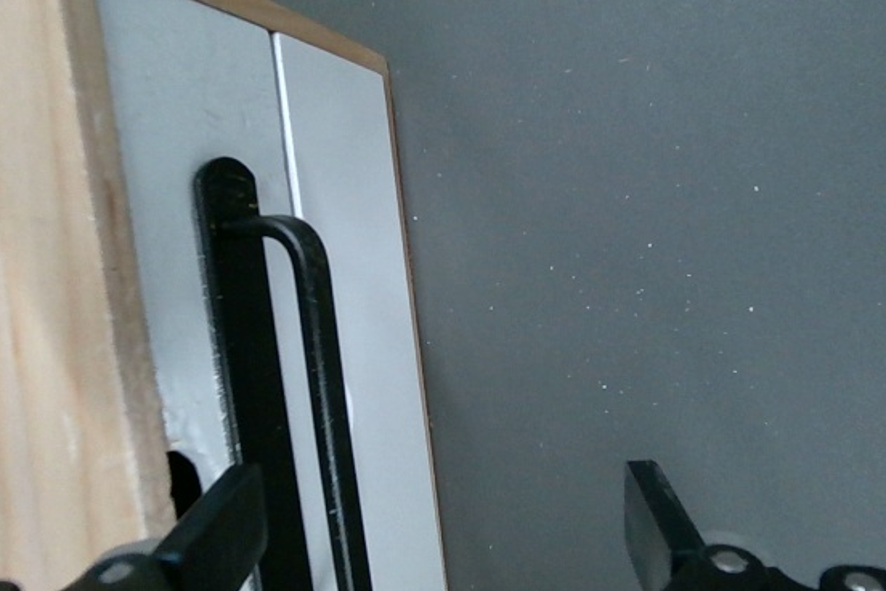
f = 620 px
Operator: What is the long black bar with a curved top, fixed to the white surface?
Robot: A pull handle
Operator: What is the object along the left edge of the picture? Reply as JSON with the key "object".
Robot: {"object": "piece of light-coloured wood"}
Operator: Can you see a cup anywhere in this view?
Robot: No, there is no cup in view.
Operator: The black bar handle at x=328, y=421 within 100 millimetres of the fingers' ends?
Robot: yes
